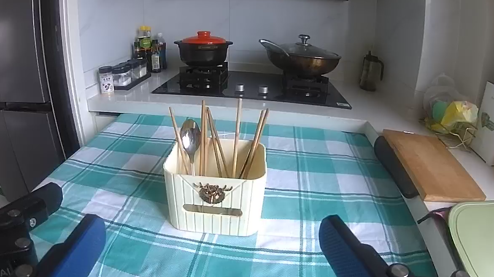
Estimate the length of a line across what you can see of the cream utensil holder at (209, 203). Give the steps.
Real size ≈ 15.6 cm
Edge pixels: (165, 181), (264, 191)
Size in the image = sqrt((264 - 165)^2 + (191 - 181)^2) = 100 px
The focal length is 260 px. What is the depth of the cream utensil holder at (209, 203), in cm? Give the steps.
Distance from the camera = focal length * real size / size in the image = 260 * 15.6 / 100 = 40.6 cm
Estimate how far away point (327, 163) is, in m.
0.629
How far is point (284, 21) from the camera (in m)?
1.190
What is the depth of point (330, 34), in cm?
115.8
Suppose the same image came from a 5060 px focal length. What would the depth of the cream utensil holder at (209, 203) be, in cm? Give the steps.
Distance from the camera = focal length * real size / size in the image = 5060 * 15.6 / 100 = 789.4 cm
